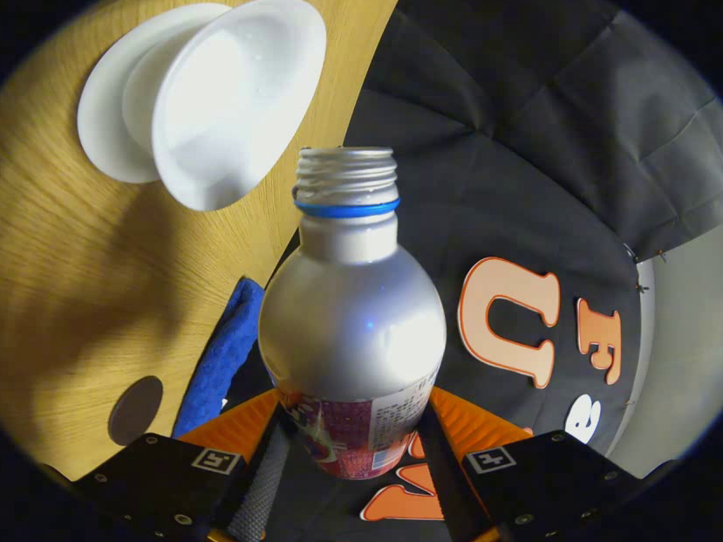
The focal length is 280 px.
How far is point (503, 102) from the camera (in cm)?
48.7
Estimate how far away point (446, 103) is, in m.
0.542
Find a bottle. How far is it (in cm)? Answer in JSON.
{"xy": [354, 318], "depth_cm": 7.4}
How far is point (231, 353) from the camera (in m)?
0.335
